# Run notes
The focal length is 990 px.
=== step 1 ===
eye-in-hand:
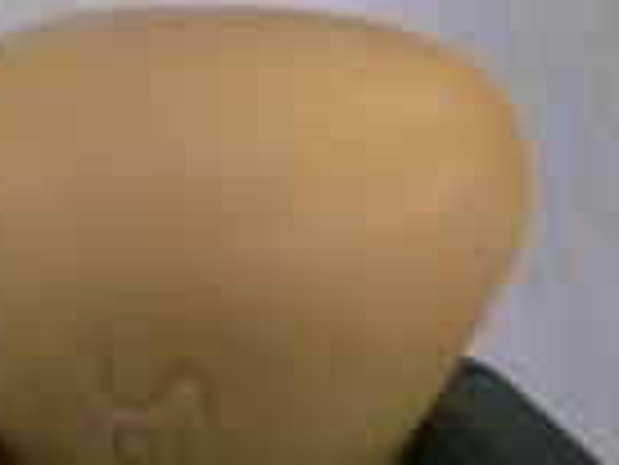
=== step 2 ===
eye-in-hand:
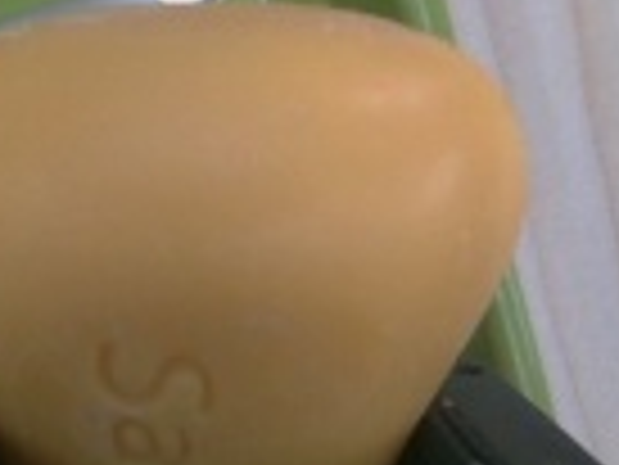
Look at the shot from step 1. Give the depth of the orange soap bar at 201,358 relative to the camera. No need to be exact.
7 centimetres, roughly.
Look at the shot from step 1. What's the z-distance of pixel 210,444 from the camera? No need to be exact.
Around 8 centimetres.
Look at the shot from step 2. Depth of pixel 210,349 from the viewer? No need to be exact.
About 7 centimetres.
